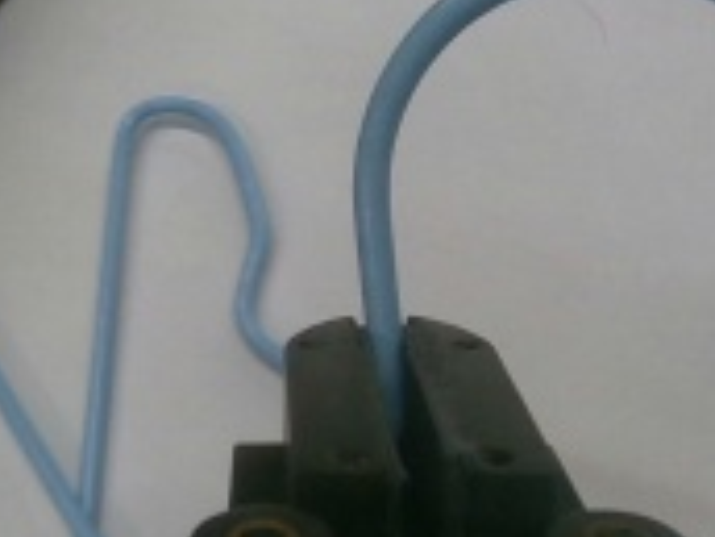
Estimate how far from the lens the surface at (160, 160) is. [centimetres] 23.4cm, roughly.
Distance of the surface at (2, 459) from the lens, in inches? Approximately 8.0in.
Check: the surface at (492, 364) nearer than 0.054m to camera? No.
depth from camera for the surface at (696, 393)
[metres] It's about 0.178m away.
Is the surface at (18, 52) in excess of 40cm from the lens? No.
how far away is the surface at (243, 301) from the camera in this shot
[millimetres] That's 207mm.
